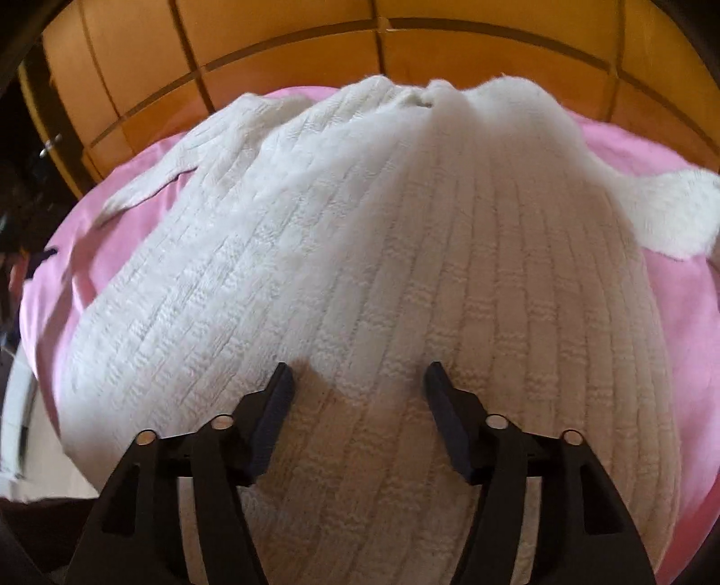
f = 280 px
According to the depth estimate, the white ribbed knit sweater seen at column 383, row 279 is 13.9 cm from the camera.
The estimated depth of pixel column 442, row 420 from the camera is 9.1 cm.
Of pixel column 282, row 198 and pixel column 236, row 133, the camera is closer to pixel column 282, row 198.
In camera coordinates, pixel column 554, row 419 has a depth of 8.9 cm.
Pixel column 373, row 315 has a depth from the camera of 13.0 cm.
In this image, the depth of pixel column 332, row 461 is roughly 10.1 cm.
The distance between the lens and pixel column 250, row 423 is 7.6 cm.
